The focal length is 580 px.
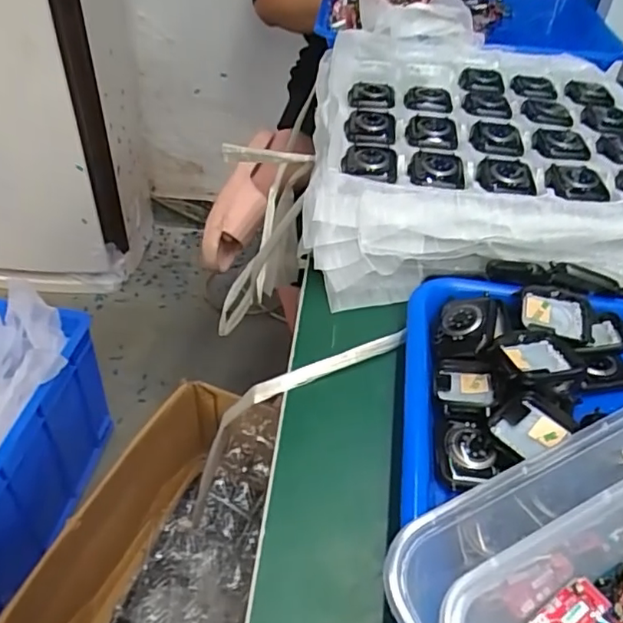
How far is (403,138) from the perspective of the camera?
43.8 cm

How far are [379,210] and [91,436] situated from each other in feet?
2.98

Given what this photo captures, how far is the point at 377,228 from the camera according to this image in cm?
37.2

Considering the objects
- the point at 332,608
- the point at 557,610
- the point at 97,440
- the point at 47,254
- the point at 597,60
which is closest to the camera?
the point at 557,610

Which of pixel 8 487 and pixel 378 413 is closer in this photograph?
pixel 378 413

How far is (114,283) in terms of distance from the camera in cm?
145.9

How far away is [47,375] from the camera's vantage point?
889 mm

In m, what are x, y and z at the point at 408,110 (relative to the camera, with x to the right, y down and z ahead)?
(0.076, -0.159, 0.456)

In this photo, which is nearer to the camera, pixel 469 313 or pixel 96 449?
pixel 469 313

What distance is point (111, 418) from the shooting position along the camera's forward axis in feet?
3.79

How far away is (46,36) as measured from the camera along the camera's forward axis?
1.20m

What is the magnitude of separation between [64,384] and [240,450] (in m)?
0.31

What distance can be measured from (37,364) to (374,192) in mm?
715

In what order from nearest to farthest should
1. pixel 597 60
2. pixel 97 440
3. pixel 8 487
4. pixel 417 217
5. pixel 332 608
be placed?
pixel 332 608
pixel 417 217
pixel 597 60
pixel 8 487
pixel 97 440

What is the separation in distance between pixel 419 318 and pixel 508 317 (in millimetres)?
57

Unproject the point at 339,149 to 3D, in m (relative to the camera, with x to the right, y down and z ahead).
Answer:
(0.020, -0.117, 0.417)

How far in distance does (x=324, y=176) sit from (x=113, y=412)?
0.95m

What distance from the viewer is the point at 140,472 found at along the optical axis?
99.7 centimetres

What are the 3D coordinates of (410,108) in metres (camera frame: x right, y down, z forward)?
(0.078, -0.160, 0.457)

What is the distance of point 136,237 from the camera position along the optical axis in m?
1.50

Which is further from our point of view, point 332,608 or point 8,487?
point 8,487

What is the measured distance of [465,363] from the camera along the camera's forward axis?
0.34 m
